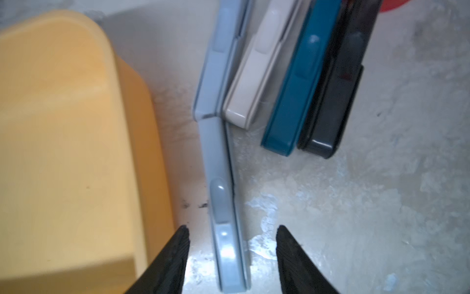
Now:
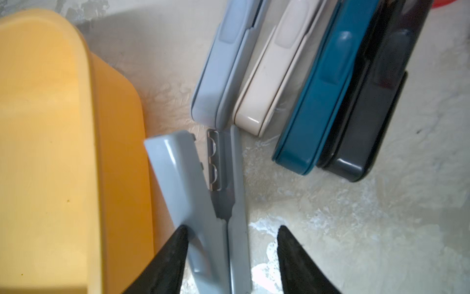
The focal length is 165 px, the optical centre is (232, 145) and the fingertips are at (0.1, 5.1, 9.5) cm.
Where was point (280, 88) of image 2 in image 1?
[261, 86]
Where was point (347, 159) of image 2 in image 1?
[320, 140]
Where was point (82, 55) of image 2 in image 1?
[109, 55]
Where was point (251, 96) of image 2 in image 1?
[237, 95]
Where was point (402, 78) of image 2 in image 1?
[359, 71]
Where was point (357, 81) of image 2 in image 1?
[324, 76]
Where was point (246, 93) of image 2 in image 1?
[233, 93]
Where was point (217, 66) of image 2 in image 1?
[213, 72]
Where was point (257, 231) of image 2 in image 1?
[252, 208]
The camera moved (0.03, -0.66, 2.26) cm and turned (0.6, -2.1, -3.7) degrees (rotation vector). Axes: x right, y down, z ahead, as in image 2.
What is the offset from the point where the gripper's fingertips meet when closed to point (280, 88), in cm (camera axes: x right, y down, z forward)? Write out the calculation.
Match in image 1: (261, 86)
Lens distortion: small
Without the rotation = (261, 86) rotated by (-0.6, 2.1, 3.7) degrees = (271, 90)
Disparity in x = 271 - 280 = -9 px, too small to triangulate
Depth: about 11.8 cm
Right of the camera: about 3.4 cm
Down from the camera: about -3.8 cm
From the fingertips = (right, down, depth) - fingertips = (3.4, -3.8, 11.8) - (0.1, 5.1, 9.5) = (3.3, -8.9, 2.3) cm
Is that point where the fingertips would close? no
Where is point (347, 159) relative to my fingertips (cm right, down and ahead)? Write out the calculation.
Match in image 1: (320, 140)
Lens distortion: small
Without the rotation = (320, 140) rotated by (-0.6, 2.1, 3.7) degrees = (328, 148)
Disparity in x = 328 - 347 = -19 px
Pixels from centre = 328 - 232 = 96 px
Depth = (focal length * move right - pixels from centre * move ahead) / disparity = (165 * 0.03 - 96 * 2.26) / (-19) = (4.95 - 216.96) / (-19) = -212.01 / (-19) = 11.2 cm
Right of the camera = (x - centre x) * depth / focal length = (347 - 232) * 11.2 / 165 = 7.8 cm
Down from the camera = (y - centre y) * depth / focal length = (159 - 145) * 11.2 / 165 = 1.0 cm
From the fingertips = (right, down, depth) - fingertips = (7.8, 1.0, 11.2) - (0.1, 5.1, 9.5) = (7.7, -4.1, 1.7) cm
Is that point where the fingertips would close? no
